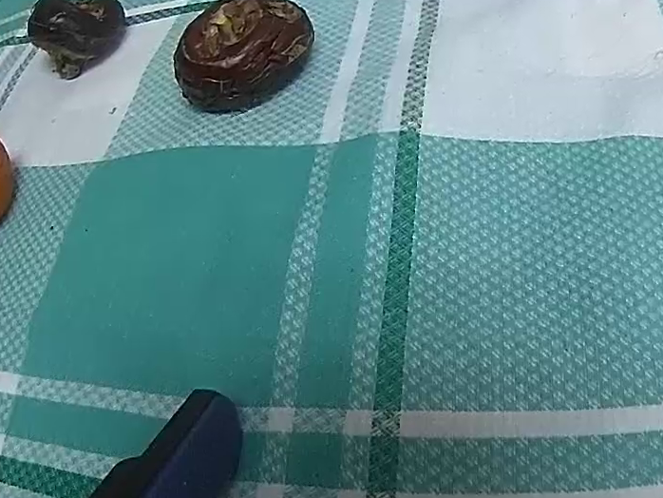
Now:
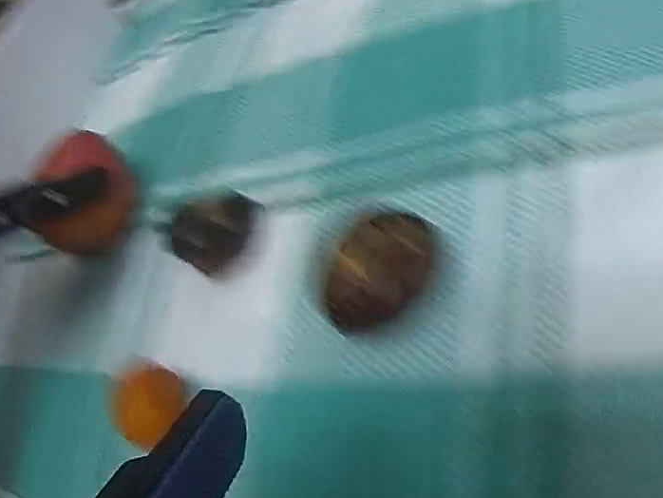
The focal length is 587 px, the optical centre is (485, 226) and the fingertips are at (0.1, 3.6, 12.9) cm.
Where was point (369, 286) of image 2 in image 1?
[232, 51]
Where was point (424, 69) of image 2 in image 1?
out of view
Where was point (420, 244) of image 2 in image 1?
[292, 17]
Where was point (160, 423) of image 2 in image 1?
out of view
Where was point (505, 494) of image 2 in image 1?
[353, 257]
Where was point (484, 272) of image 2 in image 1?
[355, 63]
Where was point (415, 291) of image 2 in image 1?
[283, 61]
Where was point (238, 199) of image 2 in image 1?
out of view
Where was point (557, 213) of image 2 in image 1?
[434, 26]
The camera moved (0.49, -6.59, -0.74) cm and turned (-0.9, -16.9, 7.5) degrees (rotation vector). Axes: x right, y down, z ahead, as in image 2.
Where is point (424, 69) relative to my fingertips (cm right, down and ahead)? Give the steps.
In image 1: out of view, so can't triangulate
Depth ≈ 25.7 cm
Right of the camera ≈ -2.8 cm
Down from the camera ≈ -7.0 cm
From the fingertips = (right, down, depth) - fingertips = (-2.8, -7.0, 25.7) - (0.1, 3.6, 12.9) = (-2.9, -10.6, 12.8) cm
Is that point where the fingertips would close? no
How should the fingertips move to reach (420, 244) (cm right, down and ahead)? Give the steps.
In image 1: (292, 17)
Lens distortion: noticeable, but triangulation still works here
Corrected for the turn = (292, 17) rotated by (0.9, 16.9, -7.5) degrees = (446, 33)
Shift in y = 33 - 244 = -211 px
Pixels from centre = 33 - 226 = -193 px
Depth = (focal length · move down - pixels from centre · move ahead) / shift = (587 · (-6.59) - (-193) · (-0.74)) / (-211) = (-3868.33 - 142.82) / (-211) = -4011.15 / (-211) = 19.0 cm
Right of the camera = (x - centre x) · depth / focal length = (420 - 485) · 19.0 / 587 = -2.1 cm
Down from the camera = (y - centre y) · depth / focal length = (244 - 226) · 19.0 / 587 = 0.6 cm
From the fingertips = (right, down, depth) - fingertips = (-2.1, 0.6, 19.0) - (0.1, 3.6, 12.9) = (-2.2, -3.0, 6.1) cm
Is that point where the fingertips would close? no
